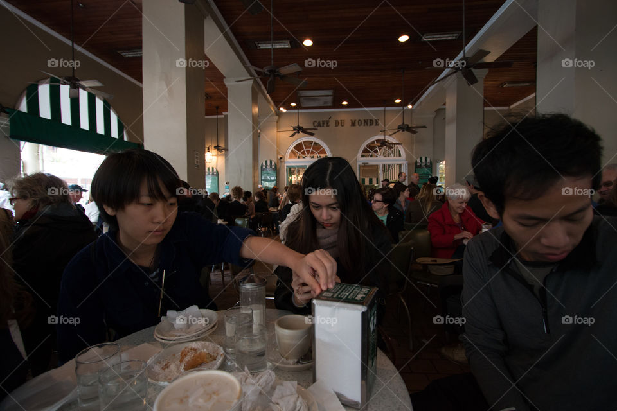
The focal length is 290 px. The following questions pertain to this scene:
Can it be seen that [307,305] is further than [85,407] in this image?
Yes

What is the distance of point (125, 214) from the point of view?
116cm

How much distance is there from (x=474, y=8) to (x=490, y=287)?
637cm

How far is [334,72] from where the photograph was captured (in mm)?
8336

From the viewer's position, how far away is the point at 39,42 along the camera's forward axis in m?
6.02

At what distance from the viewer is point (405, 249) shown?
264 cm

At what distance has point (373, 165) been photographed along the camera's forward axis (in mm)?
12875

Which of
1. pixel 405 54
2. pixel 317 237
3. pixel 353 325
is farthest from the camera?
pixel 405 54

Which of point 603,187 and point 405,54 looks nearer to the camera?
point 603,187

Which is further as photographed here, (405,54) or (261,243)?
(405,54)

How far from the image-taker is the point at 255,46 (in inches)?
264

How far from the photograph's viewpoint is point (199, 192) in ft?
13.8

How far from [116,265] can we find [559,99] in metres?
5.21

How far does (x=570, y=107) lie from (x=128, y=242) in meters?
4.93

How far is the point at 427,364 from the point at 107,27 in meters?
7.96

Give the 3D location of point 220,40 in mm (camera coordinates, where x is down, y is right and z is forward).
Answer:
(-3281, -1752, 5770)

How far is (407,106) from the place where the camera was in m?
11.7

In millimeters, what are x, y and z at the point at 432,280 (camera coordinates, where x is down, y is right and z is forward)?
(746, 1239, 2898)

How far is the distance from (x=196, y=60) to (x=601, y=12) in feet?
17.4

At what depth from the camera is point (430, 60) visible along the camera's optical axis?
300 inches

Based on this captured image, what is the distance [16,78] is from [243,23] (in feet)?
14.6

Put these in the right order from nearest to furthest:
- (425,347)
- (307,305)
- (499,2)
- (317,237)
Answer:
(307,305) → (317,237) → (425,347) → (499,2)

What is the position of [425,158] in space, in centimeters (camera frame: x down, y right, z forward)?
(-196, 494, 1225)
